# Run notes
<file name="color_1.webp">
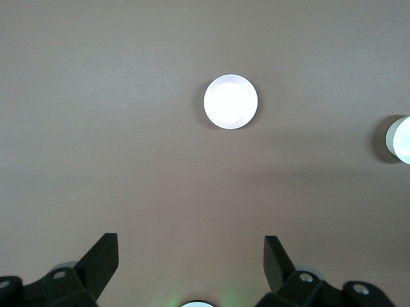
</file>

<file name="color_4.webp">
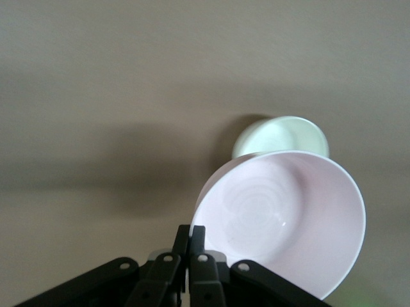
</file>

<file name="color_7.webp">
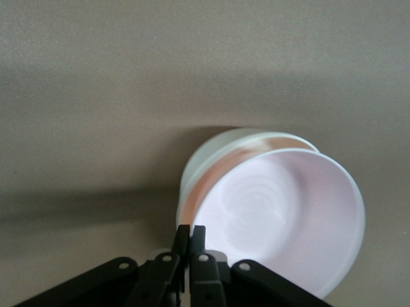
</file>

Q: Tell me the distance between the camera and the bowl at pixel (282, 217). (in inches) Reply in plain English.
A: Close to 7.5 inches.
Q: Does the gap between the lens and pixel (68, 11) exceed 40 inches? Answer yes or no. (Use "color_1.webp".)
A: No
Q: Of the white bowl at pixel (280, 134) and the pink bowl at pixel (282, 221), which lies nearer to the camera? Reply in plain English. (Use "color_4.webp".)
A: The pink bowl is nearer the lens.
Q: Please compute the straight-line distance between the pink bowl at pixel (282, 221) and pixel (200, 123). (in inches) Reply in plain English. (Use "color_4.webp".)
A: Somewhere around 6.0 inches.
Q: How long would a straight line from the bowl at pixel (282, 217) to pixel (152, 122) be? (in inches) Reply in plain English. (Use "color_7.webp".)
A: Approximately 4.8 inches.
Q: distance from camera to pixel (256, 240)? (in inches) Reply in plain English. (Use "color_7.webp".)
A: Pixel (256, 240) sits about 7.6 inches away.
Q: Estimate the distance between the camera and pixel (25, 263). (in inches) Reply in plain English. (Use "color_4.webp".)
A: 11.8 inches.
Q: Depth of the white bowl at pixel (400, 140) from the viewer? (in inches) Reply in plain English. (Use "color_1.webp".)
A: I'd say 21.7 inches.
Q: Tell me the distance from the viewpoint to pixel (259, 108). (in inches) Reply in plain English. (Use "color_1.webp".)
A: Estimated at 23.6 inches.
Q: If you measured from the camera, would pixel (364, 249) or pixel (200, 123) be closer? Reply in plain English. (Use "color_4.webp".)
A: It looks like pixel (200, 123) is nearer.
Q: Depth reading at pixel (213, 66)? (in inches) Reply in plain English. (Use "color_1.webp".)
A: 23.1 inches from the camera.
